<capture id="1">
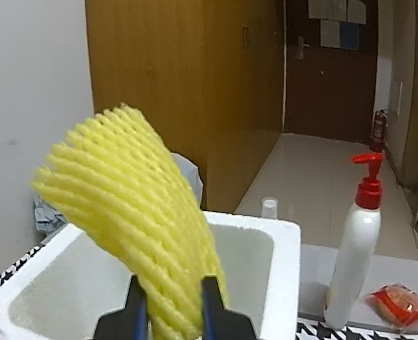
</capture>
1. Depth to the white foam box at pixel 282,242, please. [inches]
~9.1 inches
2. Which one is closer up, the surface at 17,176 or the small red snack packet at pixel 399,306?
the small red snack packet at pixel 399,306
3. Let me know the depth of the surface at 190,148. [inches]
~59.1 inches
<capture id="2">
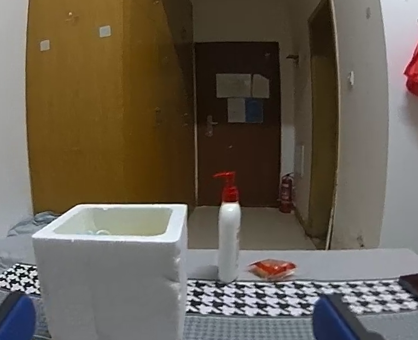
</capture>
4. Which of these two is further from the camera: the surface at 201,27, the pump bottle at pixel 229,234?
the surface at 201,27
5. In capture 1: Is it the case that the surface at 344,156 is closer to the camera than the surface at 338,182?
no
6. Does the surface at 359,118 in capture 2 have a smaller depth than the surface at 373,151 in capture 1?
yes
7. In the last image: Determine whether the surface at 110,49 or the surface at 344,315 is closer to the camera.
the surface at 344,315
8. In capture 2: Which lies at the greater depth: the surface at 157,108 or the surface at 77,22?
the surface at 157,108
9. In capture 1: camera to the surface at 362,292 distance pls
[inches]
~15.4 inches
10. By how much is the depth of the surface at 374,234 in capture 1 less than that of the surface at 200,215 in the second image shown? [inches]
138.5 inches
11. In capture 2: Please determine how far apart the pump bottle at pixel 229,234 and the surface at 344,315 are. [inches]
~19.3 inches
